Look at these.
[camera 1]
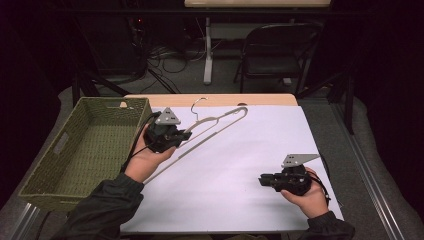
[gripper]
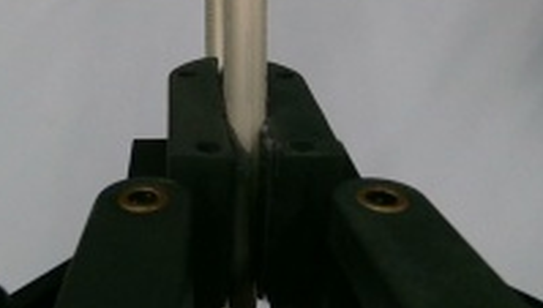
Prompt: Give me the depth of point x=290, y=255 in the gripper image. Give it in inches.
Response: approximately 3.5 inches

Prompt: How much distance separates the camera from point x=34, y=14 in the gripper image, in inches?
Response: approximately 13.8 inches

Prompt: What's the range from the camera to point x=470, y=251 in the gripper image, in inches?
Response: approximately 2.8 inches

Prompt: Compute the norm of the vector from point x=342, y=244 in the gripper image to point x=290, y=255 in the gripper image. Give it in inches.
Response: approximately 0.5 inches

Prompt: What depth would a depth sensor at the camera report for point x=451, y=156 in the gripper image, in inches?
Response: approximately 12.6 inches

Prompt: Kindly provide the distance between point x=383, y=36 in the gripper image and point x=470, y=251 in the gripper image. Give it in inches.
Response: approximately 11.6 inches

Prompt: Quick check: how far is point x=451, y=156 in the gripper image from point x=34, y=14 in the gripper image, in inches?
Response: approximately 10.1 inches

